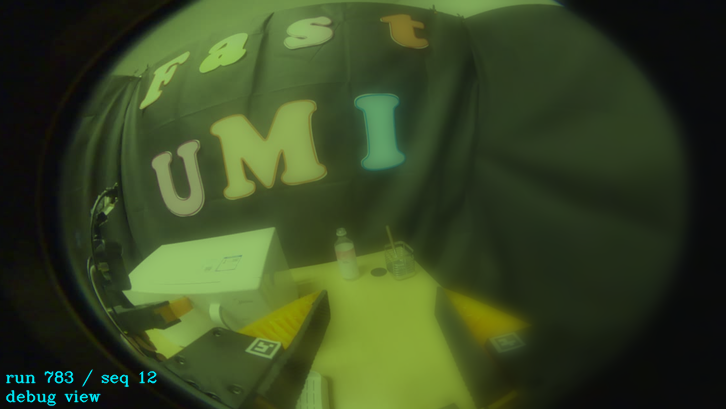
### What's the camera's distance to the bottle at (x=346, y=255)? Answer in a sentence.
The bottle at (x=346, y=255) has a depth from the camera of 63.0 cm.

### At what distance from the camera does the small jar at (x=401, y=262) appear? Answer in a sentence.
The camera sees the small jar at (x=401, y=262) at a depth of 60.9 cm.

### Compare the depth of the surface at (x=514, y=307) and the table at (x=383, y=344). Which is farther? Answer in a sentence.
In this photo, of the surface at (x=514, y=307) and the table at (x=383, y=344), the more distant one is the surface at (x=514, y=307).

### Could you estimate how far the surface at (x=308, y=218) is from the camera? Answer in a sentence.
The distance between the lens and the surface at (x=308, y=218) is 71.6 cm.

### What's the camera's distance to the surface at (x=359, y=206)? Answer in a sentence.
The camera is separated from the surface at (x=359, y=206) by 74.7 cm.

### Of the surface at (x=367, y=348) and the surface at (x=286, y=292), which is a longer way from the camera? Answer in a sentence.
Depth comparison of the surface at (x=367, y=348) and the surface at (x=286, y=292): the farther is the surface at (x=286, y=292).

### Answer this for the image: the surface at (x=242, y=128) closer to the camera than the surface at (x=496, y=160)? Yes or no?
Yes.

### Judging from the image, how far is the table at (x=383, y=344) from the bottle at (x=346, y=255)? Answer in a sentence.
The vector from the table at (x=383, y=344) to the bottle at (x=346, y=255) has a length of 33.3 cm.

